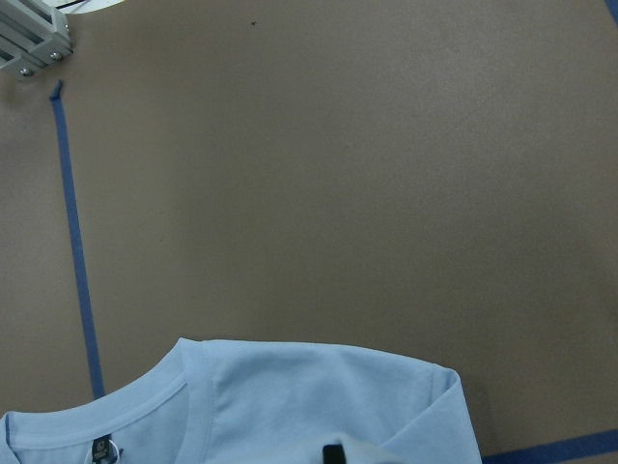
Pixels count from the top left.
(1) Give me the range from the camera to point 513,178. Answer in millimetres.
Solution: About 260 mm.
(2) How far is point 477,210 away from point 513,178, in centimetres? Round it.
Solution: About 3 cm.
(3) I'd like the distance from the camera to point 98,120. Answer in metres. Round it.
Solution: About 0.36 m.
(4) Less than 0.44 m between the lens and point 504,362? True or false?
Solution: True.
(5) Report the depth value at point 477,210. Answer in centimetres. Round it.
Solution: About 26 cm.
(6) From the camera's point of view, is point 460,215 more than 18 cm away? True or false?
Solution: True.
